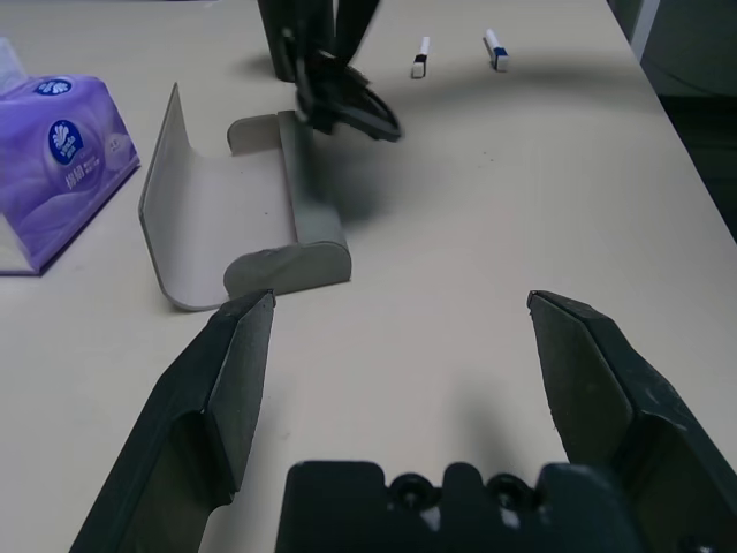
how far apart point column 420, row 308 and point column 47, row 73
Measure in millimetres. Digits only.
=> 555
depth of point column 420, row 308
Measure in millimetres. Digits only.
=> 198
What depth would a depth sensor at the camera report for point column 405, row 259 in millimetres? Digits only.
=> 223
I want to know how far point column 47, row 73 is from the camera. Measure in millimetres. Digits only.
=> 510
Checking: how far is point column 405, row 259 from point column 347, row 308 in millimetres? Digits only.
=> 42
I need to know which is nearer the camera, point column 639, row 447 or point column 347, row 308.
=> point column 639, row 447
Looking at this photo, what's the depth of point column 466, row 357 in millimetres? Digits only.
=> 176
